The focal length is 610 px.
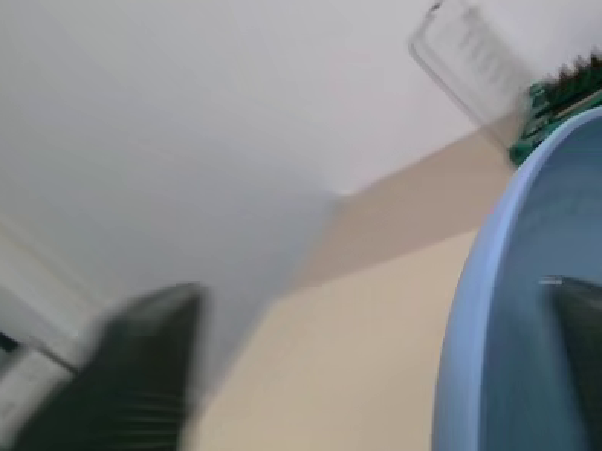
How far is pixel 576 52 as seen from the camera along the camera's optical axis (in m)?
0.62

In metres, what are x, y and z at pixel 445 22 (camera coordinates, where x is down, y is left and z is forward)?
(-0.210, -0.150, 0.633)

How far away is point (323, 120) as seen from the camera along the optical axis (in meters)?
0.82

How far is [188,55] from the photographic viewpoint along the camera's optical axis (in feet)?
2.76

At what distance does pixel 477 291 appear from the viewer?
0.10m

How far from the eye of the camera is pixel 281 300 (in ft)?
2.63

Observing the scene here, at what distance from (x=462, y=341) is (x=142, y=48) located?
84.9 cm

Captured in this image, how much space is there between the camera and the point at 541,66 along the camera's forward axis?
0.65 metres

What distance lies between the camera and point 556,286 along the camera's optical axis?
0.09 meters

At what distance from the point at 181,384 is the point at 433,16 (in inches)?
24.22

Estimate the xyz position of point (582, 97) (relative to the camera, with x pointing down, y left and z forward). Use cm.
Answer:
(-12.0, -26.5, 56.4)

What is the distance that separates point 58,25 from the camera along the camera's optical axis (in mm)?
897

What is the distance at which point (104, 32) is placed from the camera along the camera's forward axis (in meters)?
0.87

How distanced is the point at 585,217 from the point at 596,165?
1.3cm

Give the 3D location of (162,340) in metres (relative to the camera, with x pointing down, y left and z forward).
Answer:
(0.016, 0.019, 0.082)
